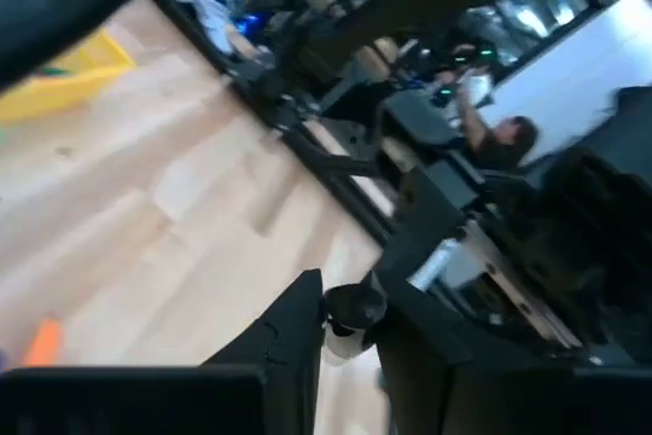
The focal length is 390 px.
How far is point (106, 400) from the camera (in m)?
0.035
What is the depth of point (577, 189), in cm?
13.3
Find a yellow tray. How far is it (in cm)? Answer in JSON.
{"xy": [34, 94], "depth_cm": 27.5}
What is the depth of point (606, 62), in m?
2.530
